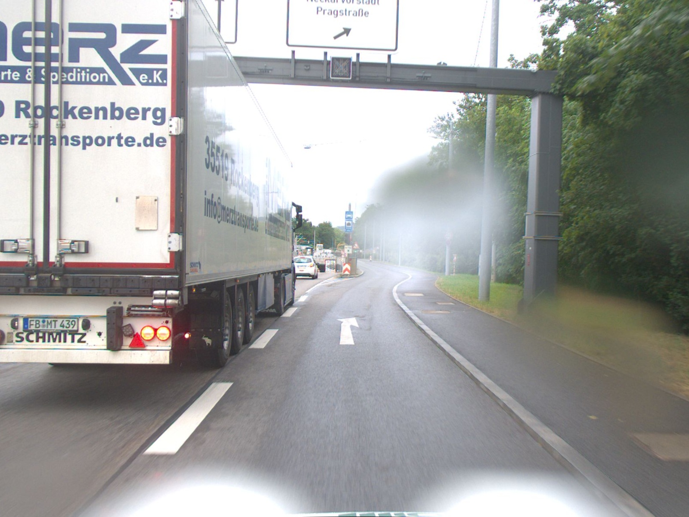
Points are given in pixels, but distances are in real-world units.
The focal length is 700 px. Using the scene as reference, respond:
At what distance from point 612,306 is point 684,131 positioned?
9.47 meters

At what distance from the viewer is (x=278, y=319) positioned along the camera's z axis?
1647 cm

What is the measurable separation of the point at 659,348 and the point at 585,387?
3889 mm

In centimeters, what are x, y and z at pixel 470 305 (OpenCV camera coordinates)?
(367, 130, 2027)

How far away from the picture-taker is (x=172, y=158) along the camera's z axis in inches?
235

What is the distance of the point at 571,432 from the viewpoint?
5922 millimetres

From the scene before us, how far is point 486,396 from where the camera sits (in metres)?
7.63

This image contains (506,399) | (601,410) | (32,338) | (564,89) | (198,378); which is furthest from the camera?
(564,89)

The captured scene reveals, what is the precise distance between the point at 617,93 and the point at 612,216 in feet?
9.72

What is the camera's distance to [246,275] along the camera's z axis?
10779mm

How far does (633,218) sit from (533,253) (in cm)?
337

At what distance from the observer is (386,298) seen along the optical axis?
24.7 m

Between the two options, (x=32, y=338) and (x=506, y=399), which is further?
(x=506, y=399)

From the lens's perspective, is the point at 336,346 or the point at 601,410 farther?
the point at 336,346

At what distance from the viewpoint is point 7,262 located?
5862 mm

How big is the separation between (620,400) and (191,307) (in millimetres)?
4912

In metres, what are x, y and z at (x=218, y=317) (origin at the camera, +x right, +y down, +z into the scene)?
(-1.62, 0.73, 9.02)

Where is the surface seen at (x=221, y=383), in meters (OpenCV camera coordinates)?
(-1.44, 1.40, 8.20)

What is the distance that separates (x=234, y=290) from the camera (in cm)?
1019

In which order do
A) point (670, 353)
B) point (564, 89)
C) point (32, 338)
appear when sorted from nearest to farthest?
point (32, 338)
point (670, 353)
point (564, 89)

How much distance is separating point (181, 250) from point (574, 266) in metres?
20.0

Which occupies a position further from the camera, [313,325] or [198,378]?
[313,325]

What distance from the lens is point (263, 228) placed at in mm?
12637
